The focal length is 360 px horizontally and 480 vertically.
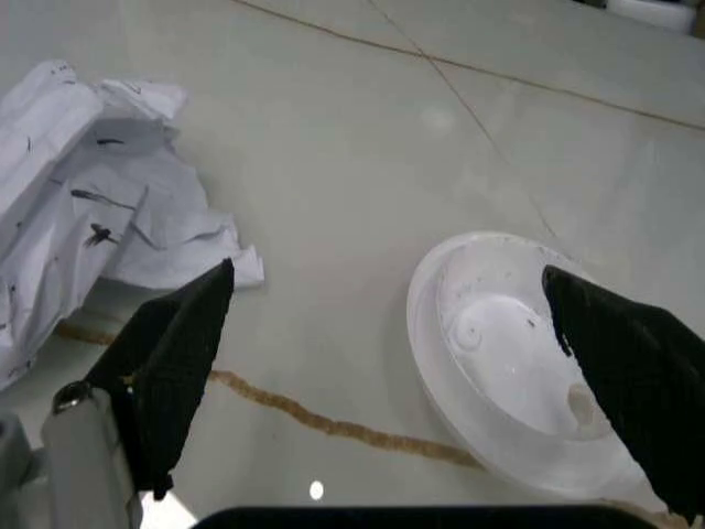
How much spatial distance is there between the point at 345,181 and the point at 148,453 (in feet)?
0.518

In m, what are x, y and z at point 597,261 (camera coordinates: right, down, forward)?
(0.132, -0.003, 0.187)

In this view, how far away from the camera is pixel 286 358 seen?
142 millimetres

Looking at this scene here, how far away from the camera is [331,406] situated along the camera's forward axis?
133 mm

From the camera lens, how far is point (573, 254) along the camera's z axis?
189 millimetres

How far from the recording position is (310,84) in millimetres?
273

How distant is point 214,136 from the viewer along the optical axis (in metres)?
0.223

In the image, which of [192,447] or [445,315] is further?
[445,315]

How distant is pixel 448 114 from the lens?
264mm

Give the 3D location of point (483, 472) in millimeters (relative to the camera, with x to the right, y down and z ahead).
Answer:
(47, 53, 125)

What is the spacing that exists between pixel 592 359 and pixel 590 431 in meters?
0.054

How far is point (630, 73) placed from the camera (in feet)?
1.123

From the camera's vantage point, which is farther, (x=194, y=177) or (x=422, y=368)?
(x=194, y=177)

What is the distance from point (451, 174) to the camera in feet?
0.724

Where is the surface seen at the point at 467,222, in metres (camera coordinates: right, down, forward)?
(0.066, -0.020, 0.197)

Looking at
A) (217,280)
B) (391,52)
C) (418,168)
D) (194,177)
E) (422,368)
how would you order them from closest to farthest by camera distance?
(217,280) < (422,368) < (194,177) < (418,168) < (391,52)

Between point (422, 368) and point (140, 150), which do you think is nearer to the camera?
point (422, 368)

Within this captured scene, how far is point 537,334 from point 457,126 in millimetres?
142

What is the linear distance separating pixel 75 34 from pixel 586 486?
39.9cm

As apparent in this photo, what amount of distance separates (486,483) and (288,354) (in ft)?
0.265

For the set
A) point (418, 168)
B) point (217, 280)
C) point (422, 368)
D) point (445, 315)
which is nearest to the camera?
point (217, 280)

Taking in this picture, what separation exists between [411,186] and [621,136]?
0.607 feet

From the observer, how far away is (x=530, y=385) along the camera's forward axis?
140 mm
